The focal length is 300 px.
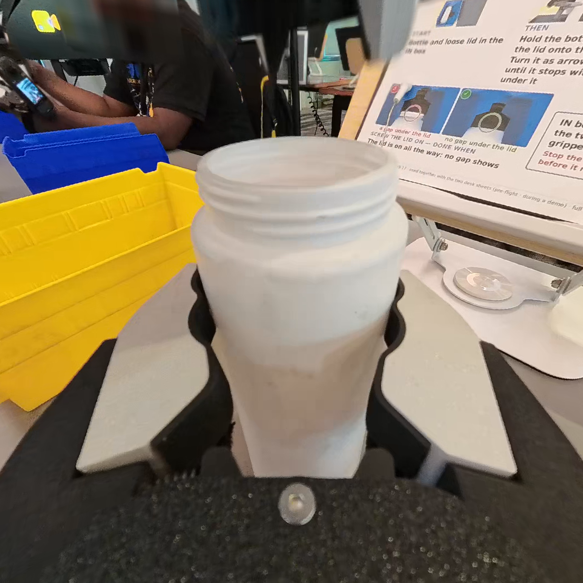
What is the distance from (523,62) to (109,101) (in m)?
1.373

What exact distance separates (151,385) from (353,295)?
0.185 feet

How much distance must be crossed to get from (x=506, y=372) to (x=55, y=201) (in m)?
0.464

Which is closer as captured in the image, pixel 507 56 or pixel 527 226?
pixel 527 226

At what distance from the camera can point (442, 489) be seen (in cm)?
6.0

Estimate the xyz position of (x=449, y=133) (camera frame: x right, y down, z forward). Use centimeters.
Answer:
(13.0, -12.9, 24.5)

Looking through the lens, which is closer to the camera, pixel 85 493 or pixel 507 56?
pixel 85 493

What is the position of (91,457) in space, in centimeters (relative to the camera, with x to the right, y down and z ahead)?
(-3.8, 3.2, 6.0)

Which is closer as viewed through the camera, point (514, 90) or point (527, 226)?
point (527, 226)

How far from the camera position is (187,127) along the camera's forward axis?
1023 millimetres

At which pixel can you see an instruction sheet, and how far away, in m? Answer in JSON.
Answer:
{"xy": [565, 88], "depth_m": 0.202}

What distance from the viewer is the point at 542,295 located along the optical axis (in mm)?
329

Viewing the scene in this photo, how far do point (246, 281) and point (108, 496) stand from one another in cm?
5.2

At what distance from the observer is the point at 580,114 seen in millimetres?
196

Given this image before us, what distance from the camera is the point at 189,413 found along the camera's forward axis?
6.7 cm

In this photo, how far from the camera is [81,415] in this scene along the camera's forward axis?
0.067 m

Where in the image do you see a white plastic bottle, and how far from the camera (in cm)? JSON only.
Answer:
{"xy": [299, 322], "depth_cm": 8.7}

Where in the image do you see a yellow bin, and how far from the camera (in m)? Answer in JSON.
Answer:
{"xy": [36, 264], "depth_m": 0.378}

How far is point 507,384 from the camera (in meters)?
0.073

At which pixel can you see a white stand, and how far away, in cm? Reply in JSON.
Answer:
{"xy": [550, 330], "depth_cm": 29.3}

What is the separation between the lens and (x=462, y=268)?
37.9 centimetres

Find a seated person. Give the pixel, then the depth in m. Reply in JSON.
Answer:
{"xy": [181, 88], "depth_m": 0.973}
